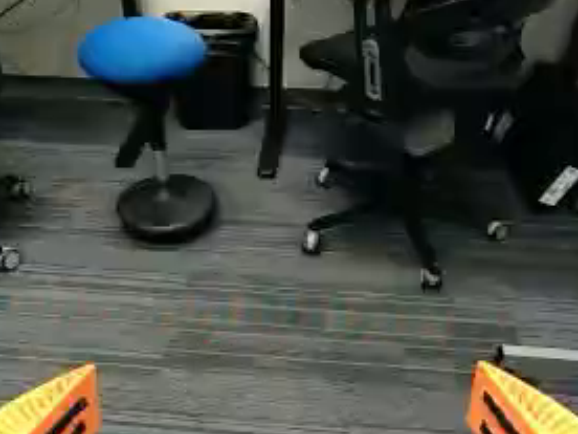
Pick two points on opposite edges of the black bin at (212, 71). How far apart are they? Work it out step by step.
True size ≈ 44.9 cm
Opposite edges: (212, 13), (212, 128)
Size in pixels = 128 - 13 = 115 px
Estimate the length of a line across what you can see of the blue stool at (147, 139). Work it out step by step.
True size ≈ 61.4 cm
Opposite edges: (138, 17), (156, 242)
Size in pixels = sqrt((156 - 138)^2 + (242 - 17)^2) = 226 px
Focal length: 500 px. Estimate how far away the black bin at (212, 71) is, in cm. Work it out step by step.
Depth = focal length * true size / size in pixels = 500 * 44.9 / 115 = 195.2 cm
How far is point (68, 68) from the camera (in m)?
2.276
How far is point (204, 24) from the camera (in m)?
2.021
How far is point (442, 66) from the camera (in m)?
1.152
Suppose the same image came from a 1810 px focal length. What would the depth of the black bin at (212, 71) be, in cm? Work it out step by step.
Depth = focal length * true size / size in pixels = 1810 * 44.9 / 115 = 706.7 cm
